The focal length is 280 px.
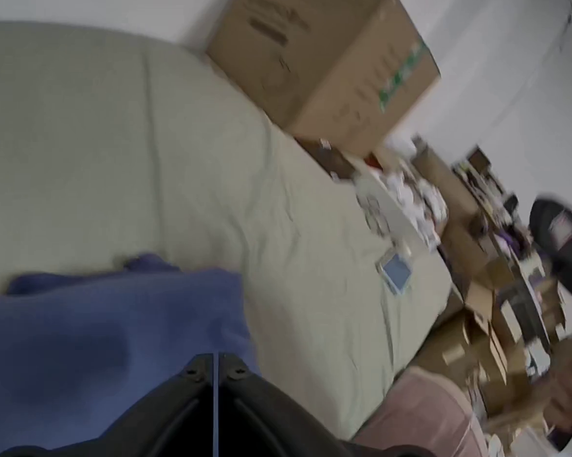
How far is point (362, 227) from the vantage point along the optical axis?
1.805 ft

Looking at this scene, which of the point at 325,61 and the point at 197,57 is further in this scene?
the point at 197,57

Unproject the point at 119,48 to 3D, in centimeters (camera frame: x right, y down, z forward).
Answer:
(-37.9, -46.4, 50.9)

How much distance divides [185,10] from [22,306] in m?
1.079

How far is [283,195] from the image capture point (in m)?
0.437

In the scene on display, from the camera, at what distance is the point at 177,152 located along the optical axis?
1.153ft

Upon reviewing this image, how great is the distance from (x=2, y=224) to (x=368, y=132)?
40.22 inches

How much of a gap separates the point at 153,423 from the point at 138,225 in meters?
0.222

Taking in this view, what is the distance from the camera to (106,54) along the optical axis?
0.454 metres

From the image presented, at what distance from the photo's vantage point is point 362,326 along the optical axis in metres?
0.355

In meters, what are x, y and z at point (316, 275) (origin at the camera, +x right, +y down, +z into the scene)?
(0.041, 0.061, 0.360)

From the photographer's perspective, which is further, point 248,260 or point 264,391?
point 248,260

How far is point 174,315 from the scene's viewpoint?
190 millimetres

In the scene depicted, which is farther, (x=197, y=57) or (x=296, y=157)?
(x=197, y=57)

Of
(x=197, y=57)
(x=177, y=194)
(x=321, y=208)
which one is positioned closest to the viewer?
(x=177, y=194)

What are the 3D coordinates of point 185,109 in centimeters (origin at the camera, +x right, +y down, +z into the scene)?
(-17.2, -21.9, 44.9)

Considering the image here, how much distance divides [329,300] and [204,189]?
21.2 centimetres

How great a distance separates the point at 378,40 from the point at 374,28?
0.047 meters

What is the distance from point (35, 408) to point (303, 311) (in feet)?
0.880

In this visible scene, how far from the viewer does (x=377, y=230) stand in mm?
590

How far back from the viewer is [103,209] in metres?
0.225

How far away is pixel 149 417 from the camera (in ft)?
0.188

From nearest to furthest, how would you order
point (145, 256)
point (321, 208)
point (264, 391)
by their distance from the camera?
point (264, 391) < point (145, 256) < point (321, 208)
